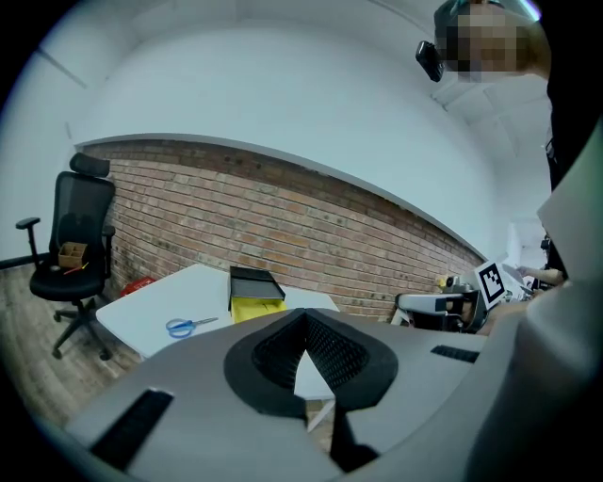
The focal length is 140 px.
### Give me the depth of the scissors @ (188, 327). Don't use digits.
Twenty-nine centimetres

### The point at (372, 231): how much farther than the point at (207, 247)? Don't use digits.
Fourteen centimetres

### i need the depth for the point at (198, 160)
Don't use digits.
Sixty-seven centimetres

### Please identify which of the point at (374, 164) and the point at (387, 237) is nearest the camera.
The point at (374, 164)

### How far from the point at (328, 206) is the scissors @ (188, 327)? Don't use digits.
Eighty-one centimetres

